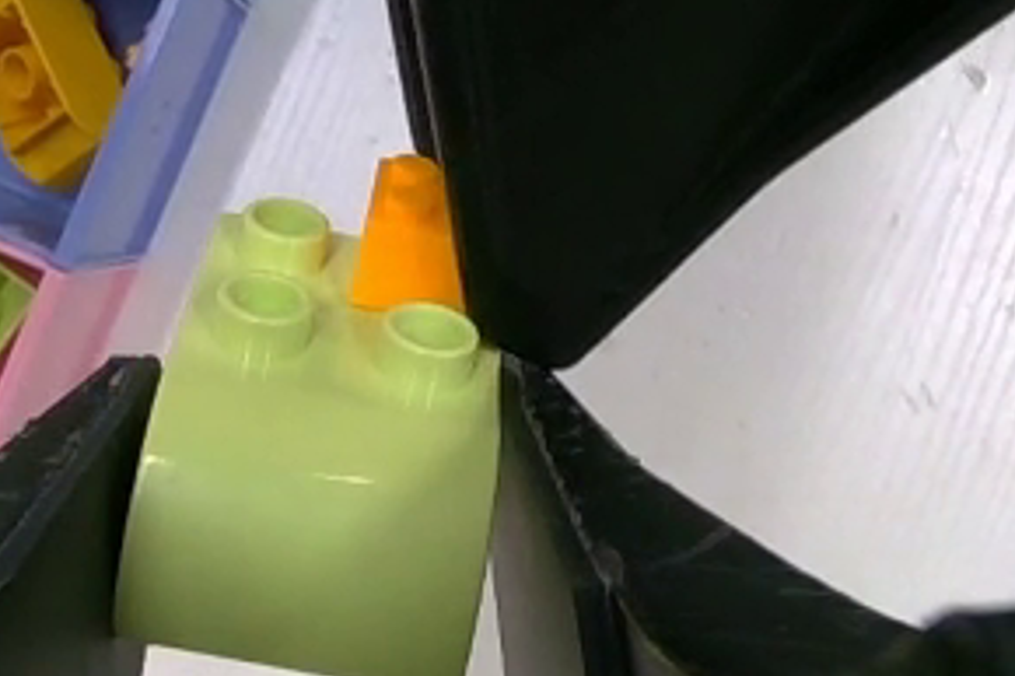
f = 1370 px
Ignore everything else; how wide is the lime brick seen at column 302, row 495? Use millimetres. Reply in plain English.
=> The real-world width of the lime brick seen at column 302, row 495 is close to 30 millimetres.
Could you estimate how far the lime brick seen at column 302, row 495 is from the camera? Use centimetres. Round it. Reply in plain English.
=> The lime brick seen at column 302, row 495 sits 12 centimetres from the camera.
